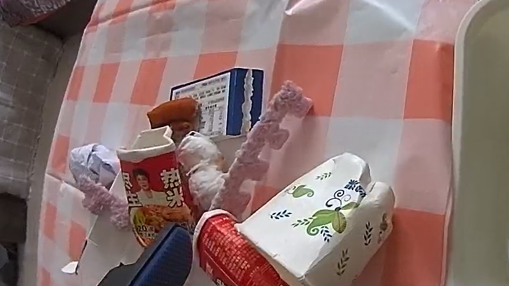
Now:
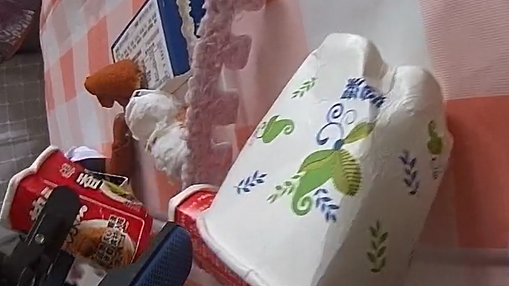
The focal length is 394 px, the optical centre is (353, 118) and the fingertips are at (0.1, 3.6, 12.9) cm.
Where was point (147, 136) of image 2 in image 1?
[191, 166]
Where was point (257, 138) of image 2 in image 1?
[289, 193]
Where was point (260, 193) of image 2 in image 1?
[286, 221]
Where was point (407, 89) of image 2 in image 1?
[378, 193]
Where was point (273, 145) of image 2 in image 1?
[299, 199]
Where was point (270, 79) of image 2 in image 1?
[291, 162]
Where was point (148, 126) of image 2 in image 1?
[194, 159]
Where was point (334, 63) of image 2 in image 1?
[344, 168]
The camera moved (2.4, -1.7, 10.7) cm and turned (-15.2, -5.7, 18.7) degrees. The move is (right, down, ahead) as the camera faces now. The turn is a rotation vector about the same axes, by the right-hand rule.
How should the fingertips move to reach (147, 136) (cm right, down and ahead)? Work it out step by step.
Match in image 1: (191, 166)
Lens distortion: too large to triangulate
Depth by eye: about 20.0 cm
Right of the camera: about -11.6 cm
Down from the camera: about 1.0 cm
Offset = (right, down, depth) - fingertips = (-11.6, 1.0, 20.0) - (0.1, 3.6, 12.9) = (-11.7, -2.6, 7.1) cm
Between the fingers? no
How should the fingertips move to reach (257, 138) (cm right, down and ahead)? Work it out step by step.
Match in image 1: (289, 193)
Lens distortion: small
Corrected for the turn = (289, 193) rotated by (15.2, 5.7, -18.7) degrees = (339, 99)
Parallax in x = 339 - 257 = 82 px
Pixels from centre = 339 - 353 = -14 px
Depth = (focal length * move right - pixels from centre * move ahead) / parallax = (394 * 2.4 - (-14) * 10.7) / 82 = (945.6 - (-149.8)) / 82 = 1095.4 / 82 = 13.4 cm
Right of the camera = (x - centre x) * depth / focal length = (257 - 353) * 13.4 / 394 = -3.3 cm
Down from the camera = (y - centre y) * depth / focal length = (138 - 118) * 13.4 / 394 = 0.7 cm
Offset = (right, down, depth) - fingertips = (-3.3, 0.7, 13.4) - (0.1, 3.6, 12.9) = (-3.4, -2.9, 0.5) cm
Between the fingers? no
